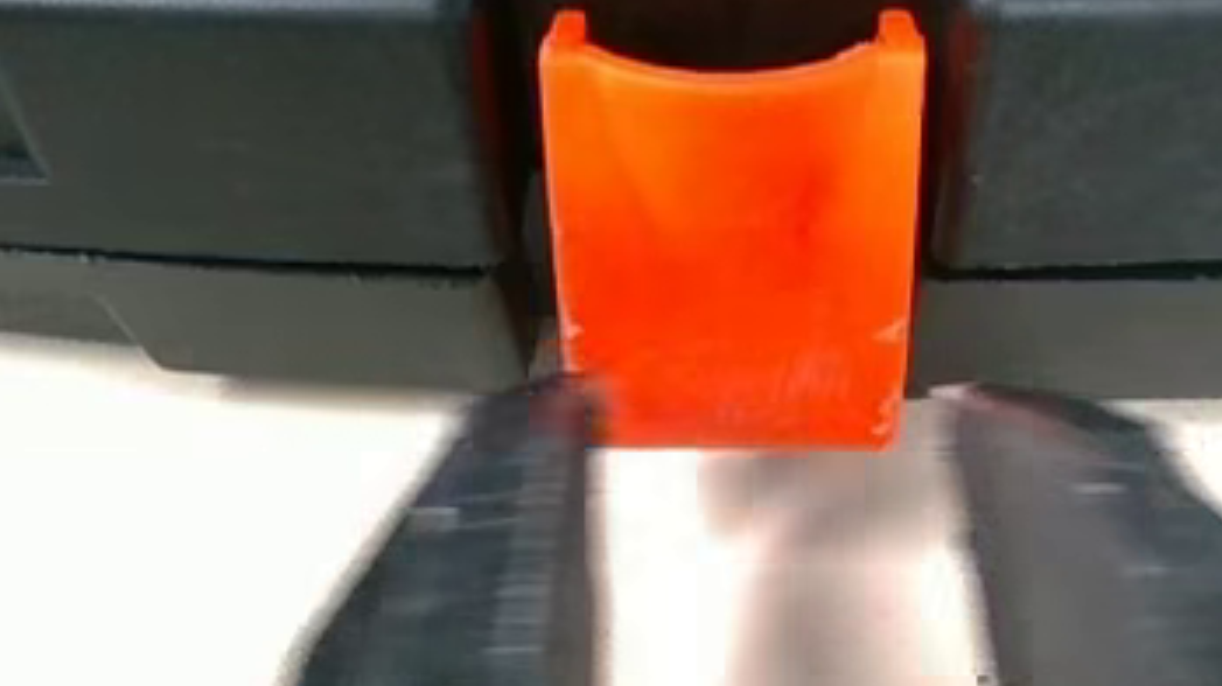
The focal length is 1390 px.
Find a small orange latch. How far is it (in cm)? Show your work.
Pixel: (730, 232)
Edge pixels: (547, 227), (919, 227)
Size in pixels = 919 - 547 = 372 px
Actual size: about 2.8 cm
Distance from the camera = focal length * actual size / size in pixels = 1390 * 2.8 / 372 = 10.5 cm
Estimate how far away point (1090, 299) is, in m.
0.12
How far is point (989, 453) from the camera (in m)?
0.10
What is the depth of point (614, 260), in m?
0.11
